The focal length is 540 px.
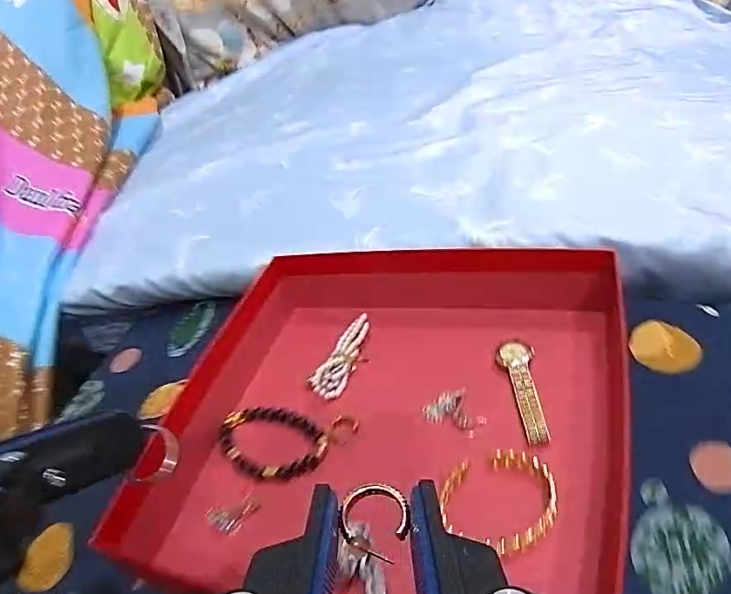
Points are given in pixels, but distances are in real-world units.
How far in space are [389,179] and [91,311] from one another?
315 millimetres

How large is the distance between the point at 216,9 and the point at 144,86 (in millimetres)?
283

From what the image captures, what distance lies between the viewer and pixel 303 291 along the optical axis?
40.1cm

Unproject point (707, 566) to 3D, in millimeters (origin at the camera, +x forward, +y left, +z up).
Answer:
(186, -156, -117)

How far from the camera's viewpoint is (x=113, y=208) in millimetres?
605

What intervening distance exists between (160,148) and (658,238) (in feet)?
2.246

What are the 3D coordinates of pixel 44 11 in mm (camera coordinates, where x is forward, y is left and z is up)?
(644, 490, 462)

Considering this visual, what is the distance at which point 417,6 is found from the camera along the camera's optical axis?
39.31 inches

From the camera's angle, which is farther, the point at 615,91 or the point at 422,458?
the point at 615,91

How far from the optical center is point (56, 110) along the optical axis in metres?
0.640

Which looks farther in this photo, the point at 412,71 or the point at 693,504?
the point at 412,71

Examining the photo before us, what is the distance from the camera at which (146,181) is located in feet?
2.117

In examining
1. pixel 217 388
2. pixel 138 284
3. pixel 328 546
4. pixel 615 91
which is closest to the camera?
pixel 328 546

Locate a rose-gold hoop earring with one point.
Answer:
[373, 505]

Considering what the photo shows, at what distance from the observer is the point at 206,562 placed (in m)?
0.256

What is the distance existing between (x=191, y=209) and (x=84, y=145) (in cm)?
25.7

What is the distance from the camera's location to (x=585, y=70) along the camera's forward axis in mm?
639

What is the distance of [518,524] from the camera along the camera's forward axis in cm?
23.2
